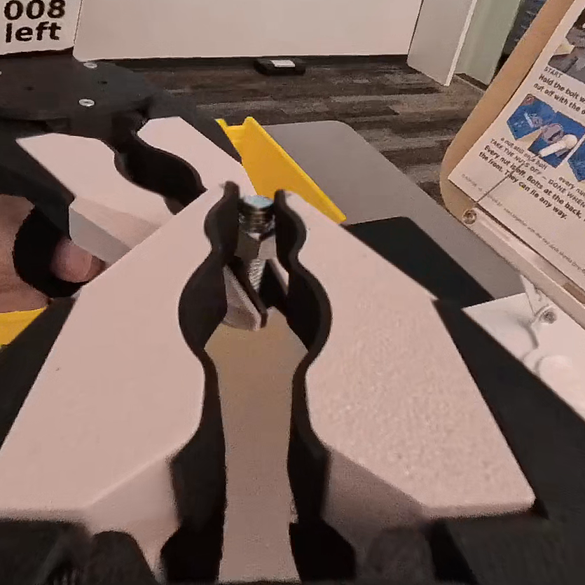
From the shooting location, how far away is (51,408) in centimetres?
7.5

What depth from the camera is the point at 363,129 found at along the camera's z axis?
2.701m

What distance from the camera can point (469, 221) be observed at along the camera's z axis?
460 mm

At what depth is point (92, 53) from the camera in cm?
271.4

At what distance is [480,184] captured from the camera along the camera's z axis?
0.467 metres

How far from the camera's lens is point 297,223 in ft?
0.377

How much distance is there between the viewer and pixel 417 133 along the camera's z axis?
9.048 ft

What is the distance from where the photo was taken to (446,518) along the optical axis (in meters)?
0.067
